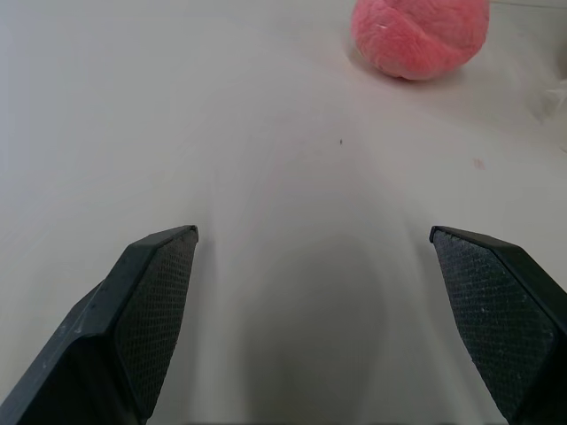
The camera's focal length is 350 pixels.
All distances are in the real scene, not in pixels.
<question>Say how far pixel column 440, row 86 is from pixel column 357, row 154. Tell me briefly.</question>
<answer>Close to 80 mm.</answer>
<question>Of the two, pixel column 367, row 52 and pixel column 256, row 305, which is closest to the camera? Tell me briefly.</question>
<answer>Pixel column 256, row 305, I think.</answer>
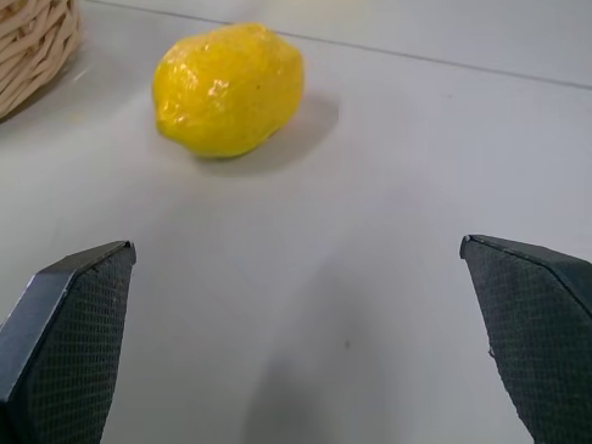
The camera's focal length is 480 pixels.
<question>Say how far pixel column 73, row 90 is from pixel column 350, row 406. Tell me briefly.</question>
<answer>Close to 219 mm.</answer>
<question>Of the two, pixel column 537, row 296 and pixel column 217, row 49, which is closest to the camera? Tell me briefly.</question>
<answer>Pixel column 537, row 296, I think.</answer>
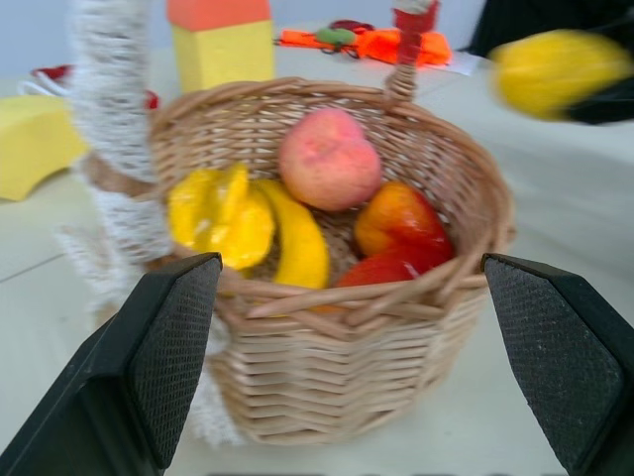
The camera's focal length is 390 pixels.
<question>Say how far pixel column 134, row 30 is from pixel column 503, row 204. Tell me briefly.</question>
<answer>Close to 158 mm.</answer>
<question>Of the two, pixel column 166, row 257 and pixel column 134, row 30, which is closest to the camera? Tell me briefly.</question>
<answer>Pixel column 134, row 30, I think.</answer>
